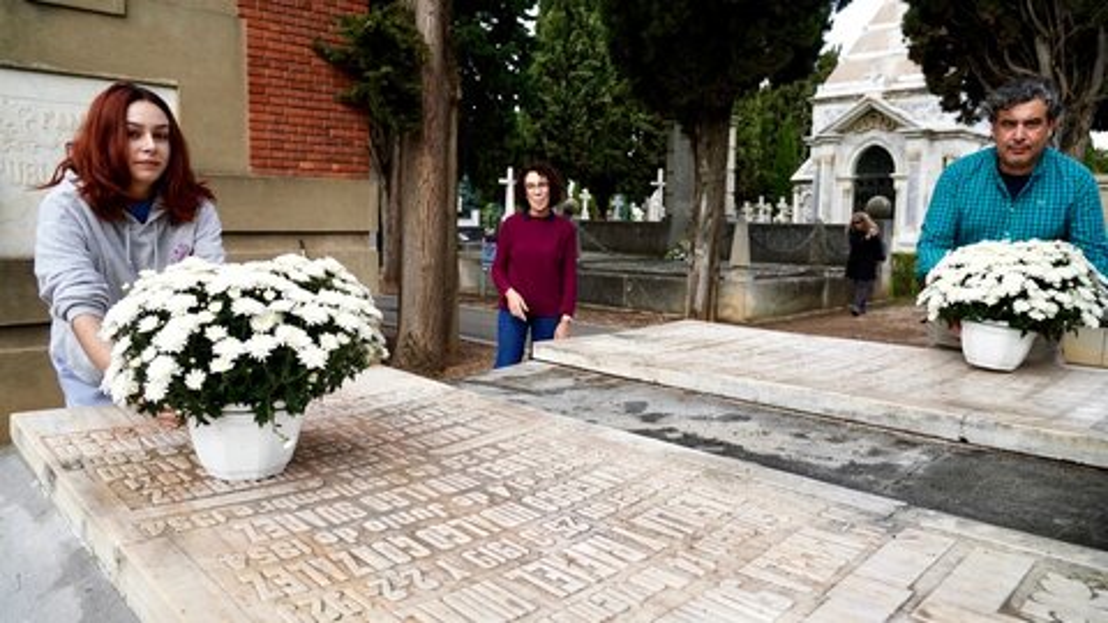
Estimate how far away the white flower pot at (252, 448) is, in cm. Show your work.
Edge pixels: (186, 427), (299, 437)
Physical size ≈ 32.1 cm
Apparent size = √((299 - 186)² + (437 - 427)²) = 113 px
Focal length ≈ 780 px
Depth = focal length · physical size / apparent size = 780 · 32.1 / 113 = 221.6 cm
